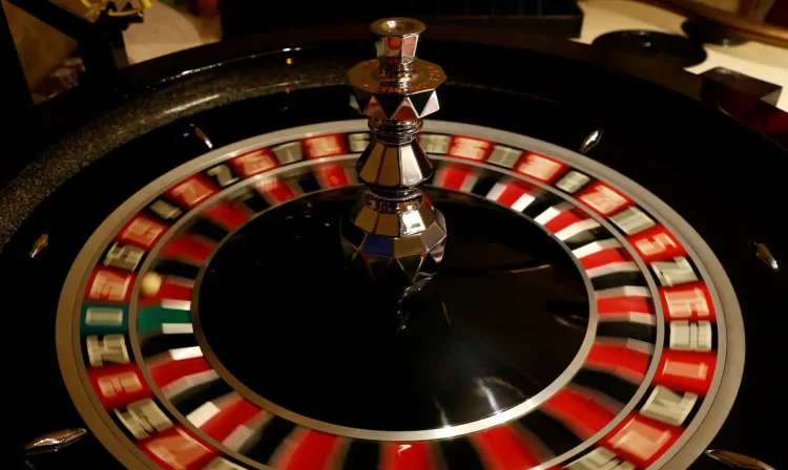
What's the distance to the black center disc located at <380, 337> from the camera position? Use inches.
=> Around 33.2 in
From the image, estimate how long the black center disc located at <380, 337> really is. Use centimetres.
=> Around 30.0 cm
